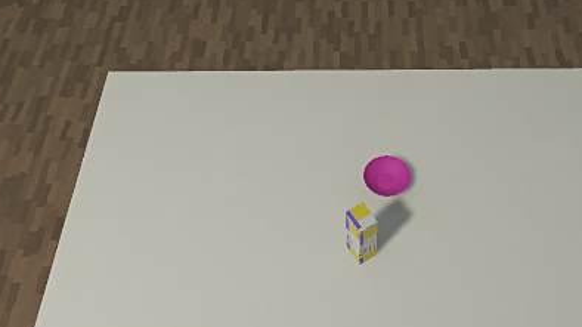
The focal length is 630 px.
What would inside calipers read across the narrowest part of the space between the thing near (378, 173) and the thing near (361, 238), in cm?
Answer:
7
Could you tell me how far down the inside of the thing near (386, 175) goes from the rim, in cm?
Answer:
2
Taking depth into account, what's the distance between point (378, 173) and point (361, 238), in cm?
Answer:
20
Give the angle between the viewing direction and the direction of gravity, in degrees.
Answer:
32
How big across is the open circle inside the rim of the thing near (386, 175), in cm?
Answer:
8
